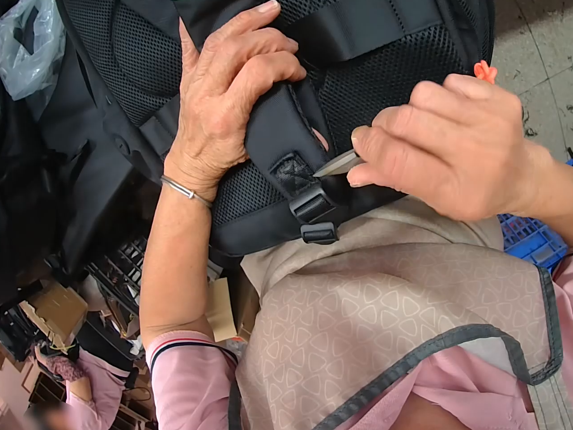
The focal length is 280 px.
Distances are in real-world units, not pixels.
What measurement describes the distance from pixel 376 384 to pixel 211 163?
7.92 inches

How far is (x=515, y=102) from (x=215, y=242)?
28.2 cm

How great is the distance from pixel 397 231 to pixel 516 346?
18.1 cm

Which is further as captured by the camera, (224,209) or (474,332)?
(224,209)

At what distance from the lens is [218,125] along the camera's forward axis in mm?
168

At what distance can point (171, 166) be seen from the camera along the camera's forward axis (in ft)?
0.754

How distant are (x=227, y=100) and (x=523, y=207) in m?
0.207

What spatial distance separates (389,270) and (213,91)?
197 millimetres

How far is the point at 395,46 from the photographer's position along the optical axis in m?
0.140

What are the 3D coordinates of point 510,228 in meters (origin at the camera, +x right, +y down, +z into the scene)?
(0.866, 0.065, 0.816)

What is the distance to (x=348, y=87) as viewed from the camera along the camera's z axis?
0.183 metres

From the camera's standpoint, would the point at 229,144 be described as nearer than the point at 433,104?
No

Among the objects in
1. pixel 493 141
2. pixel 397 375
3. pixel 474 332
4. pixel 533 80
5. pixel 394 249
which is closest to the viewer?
pixel 493 141

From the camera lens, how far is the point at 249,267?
1.352ft

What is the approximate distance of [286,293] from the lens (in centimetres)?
23.0

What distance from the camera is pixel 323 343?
0.577ft

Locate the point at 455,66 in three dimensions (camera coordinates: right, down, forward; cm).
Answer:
(10.7, -9.8, 13.5)

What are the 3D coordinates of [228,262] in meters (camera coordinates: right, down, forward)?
(-0.071, 0.057, 0.322)

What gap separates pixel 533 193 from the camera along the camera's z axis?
126 mm

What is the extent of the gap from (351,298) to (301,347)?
0.167 feet

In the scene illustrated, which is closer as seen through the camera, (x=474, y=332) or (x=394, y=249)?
(x=474, y=332)

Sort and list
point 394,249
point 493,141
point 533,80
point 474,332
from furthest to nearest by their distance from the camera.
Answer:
point 533,80
point 394,249
point 474,332
point 493,141

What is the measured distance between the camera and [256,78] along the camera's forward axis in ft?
0.474
